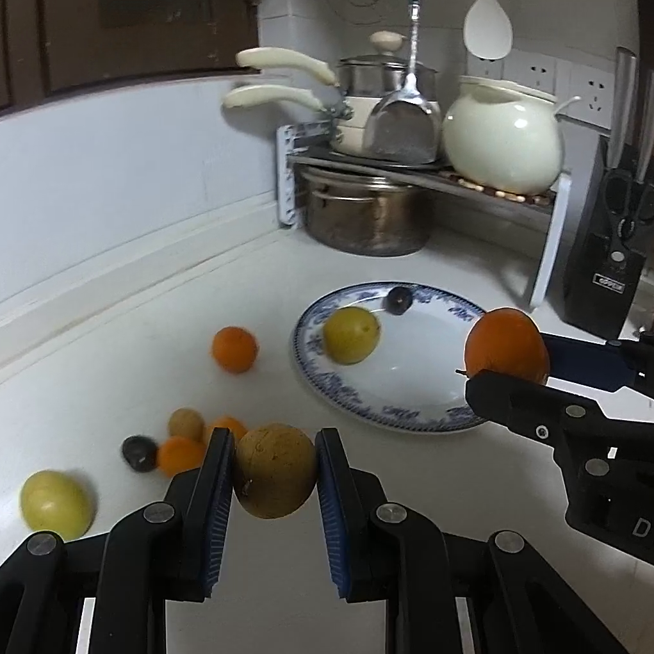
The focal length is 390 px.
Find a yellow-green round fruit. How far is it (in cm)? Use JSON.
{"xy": [351, 330], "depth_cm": 31.5}
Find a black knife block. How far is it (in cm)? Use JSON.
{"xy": [593, 264], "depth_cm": 33.3}
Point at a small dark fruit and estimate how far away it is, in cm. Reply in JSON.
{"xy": [138, 449], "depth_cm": 24.7}
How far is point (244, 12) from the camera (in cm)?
45.8
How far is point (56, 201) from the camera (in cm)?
35.0
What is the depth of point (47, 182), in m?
0.333
